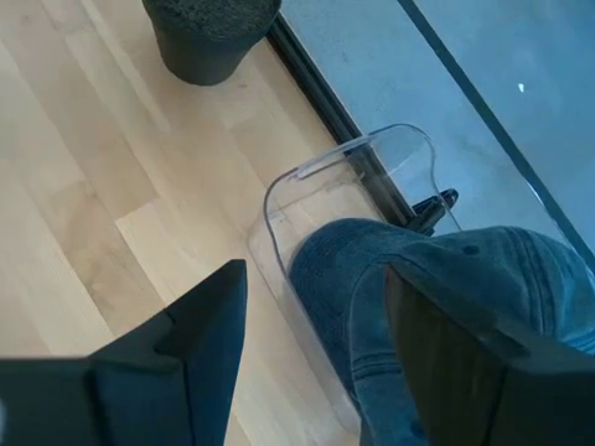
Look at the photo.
- the surface at (431, 138) depth: 1.561 metres
- camera-to-surface at (5, 165) distance: 0.327 metres
- the surface at (472, 338) distance from the surface at (5, 165): 0.385 metres
- farther target (the surface at (472, 236), the surface at (21, 47)): the surface at (21, 47)
